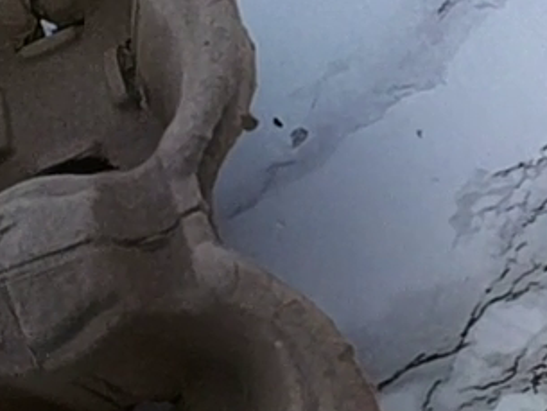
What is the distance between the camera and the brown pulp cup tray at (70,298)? 10.5 cm
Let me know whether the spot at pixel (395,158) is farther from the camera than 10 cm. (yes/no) yes
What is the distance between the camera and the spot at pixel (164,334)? 11.5 cm
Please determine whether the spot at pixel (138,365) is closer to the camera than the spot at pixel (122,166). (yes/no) yes
